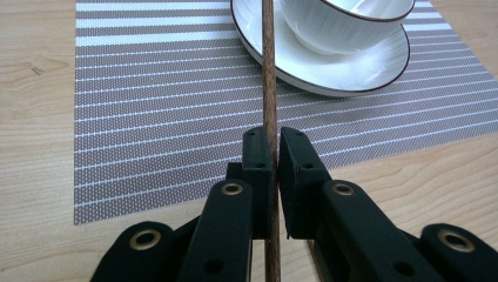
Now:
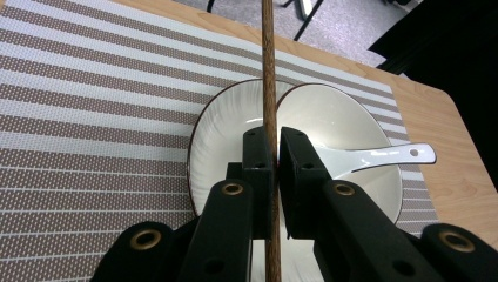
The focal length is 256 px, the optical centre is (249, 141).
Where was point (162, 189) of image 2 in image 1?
[220, 56]
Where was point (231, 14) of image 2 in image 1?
out of view
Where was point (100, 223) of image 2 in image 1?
[185, 78]
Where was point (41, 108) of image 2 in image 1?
[122, 20]
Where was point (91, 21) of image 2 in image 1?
out of view
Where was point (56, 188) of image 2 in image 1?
[150, 62]
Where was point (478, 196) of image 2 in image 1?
out of view
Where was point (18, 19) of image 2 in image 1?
out of view
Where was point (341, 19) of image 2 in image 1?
out of view
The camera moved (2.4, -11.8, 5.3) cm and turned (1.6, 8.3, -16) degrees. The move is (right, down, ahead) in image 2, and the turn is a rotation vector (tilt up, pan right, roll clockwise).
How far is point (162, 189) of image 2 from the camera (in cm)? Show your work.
In image 1: (220, 56)
Lens distortion: small
With the camera's turn undone = (220, 56) rotated by (-1.6, -8.3, 16) degrees = (207, 52)
Disparity in y = 52 - 189 = -137 px
Pixels from centre = 52 - 141 = -89 px
Depth = (focal length × move down - pixels from centre × move ahead) / disparity = (256 × (-11.8) - (-89) × 5.3) / (-137) = (-3020.8 - (-471.7)) / (-137) = -2549.1 / (-137) = 18.6 cm
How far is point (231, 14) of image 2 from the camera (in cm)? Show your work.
In image 1: out of view, so can't triangulate
Estimated depth ≈ 123.6 cm
